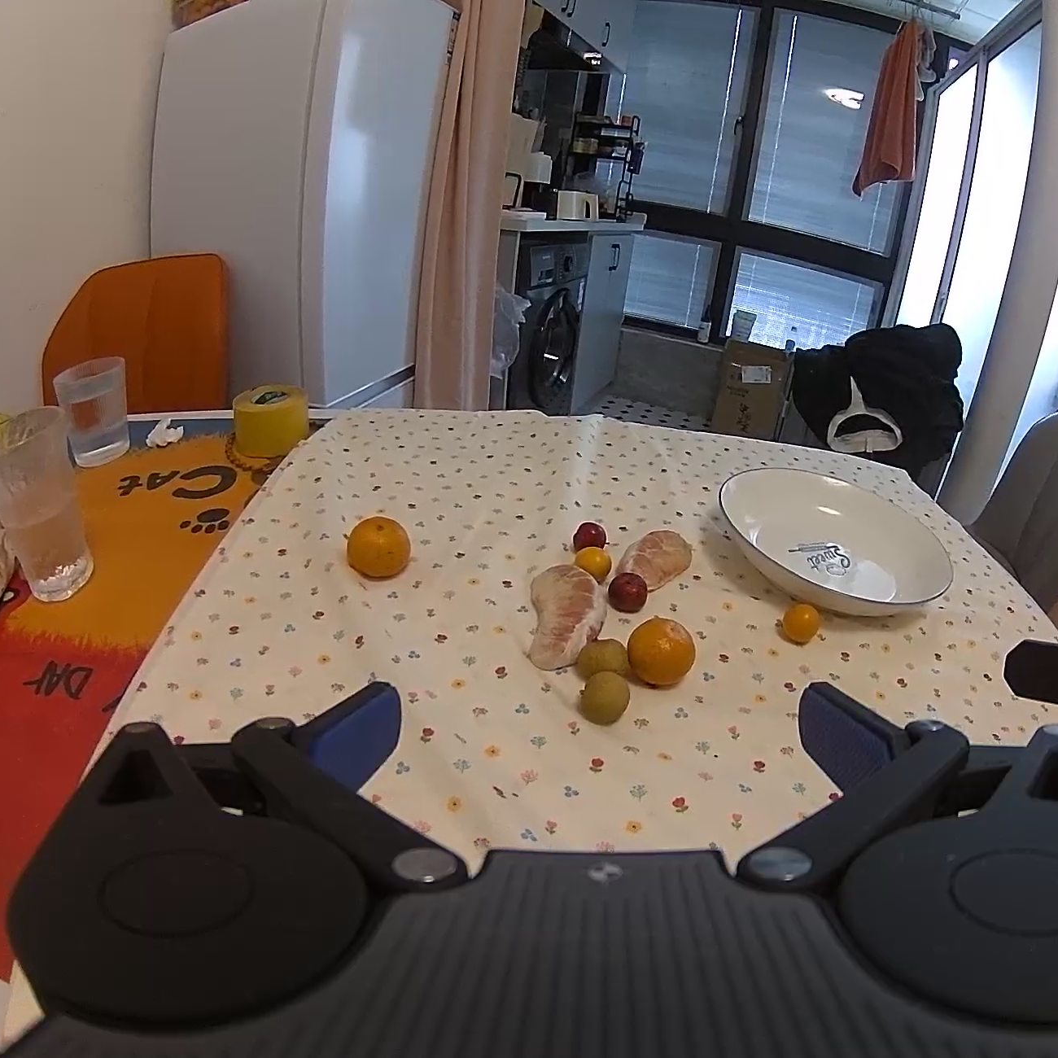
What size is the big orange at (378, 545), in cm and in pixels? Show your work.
Physical size ≈ 4.1 cm
Opposite edges: (378, 516), (378, 578)
Size in the image = 578 − 516 = 62 px
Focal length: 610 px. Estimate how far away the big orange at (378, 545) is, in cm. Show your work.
Depth = focal length × physical size ÷ size in the image = 610 × 4.1 ÷ 62 = 40.3 cm
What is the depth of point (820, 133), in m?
2.249
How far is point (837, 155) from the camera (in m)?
2.278
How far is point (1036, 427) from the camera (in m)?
1.156
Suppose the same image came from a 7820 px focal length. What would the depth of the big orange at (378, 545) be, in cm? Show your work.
Depth = focal length × physical size ÷ size in the image = 7820 × 4.1 ÷ 62 = 517.1 cm
